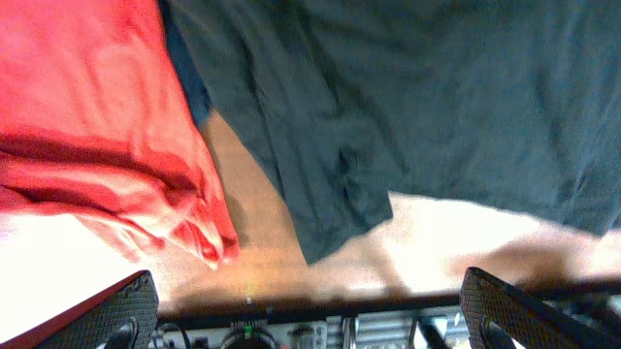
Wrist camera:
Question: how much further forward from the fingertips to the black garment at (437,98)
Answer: Counting only the direction the gripper points, the black garment at (437,98) is ahead of the jaw tips by 10.7 inches.

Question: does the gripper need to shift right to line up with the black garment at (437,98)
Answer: yes

